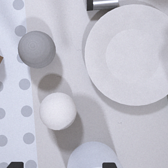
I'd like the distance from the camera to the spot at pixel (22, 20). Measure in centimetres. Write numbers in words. Thirty-one centimetres.
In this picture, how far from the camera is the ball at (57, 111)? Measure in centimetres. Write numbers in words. Twenty-five centimetres.
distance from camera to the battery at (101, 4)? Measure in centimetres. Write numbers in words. Twenty-nine centimetres.
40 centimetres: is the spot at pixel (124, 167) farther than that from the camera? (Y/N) N.
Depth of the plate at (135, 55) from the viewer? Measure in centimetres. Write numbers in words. Thirty-one centimetres.
